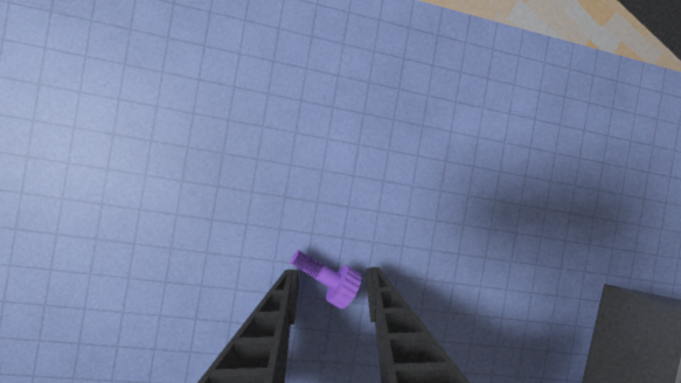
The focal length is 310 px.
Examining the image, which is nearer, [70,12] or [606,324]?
[70,12]

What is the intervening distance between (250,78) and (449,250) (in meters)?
0.10

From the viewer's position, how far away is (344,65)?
0.387 feet

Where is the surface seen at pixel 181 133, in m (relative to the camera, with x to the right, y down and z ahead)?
(-0.057, -0.021, 0.110)

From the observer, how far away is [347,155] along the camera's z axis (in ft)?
0.39

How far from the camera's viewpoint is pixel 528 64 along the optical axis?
0.425 feet

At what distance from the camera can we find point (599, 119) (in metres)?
0.14

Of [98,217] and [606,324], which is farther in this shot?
[606,324]

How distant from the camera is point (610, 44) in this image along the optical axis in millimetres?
137

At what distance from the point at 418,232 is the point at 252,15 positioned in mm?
104

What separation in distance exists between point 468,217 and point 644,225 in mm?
87

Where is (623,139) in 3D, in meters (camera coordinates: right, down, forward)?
(0.126, -0.023, 0.138)

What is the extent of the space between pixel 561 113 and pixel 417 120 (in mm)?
65

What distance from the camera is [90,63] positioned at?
0.10 metres

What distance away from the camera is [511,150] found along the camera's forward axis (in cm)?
13.0

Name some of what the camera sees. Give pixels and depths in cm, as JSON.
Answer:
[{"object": "bolt", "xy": [336, 283], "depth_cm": 11.1}]

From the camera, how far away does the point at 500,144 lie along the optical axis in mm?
129
